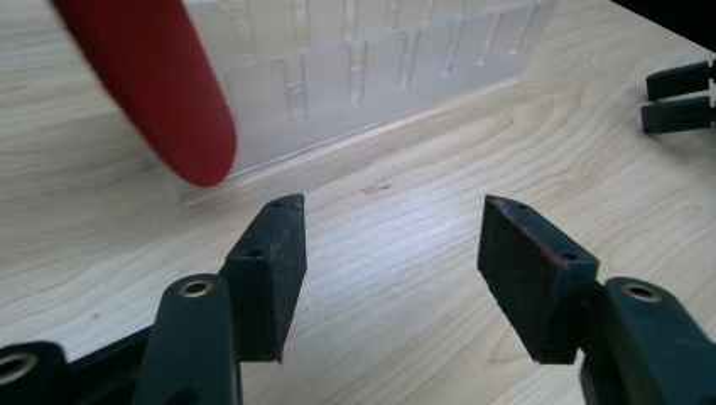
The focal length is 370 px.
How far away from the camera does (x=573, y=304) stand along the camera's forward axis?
0.241 feet

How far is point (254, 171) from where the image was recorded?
0.242m

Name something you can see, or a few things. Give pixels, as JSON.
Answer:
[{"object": "red cloth", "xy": [152, 83]}, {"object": "clear slotted rack", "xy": [372, 68]}]

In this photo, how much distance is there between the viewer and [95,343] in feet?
0.522
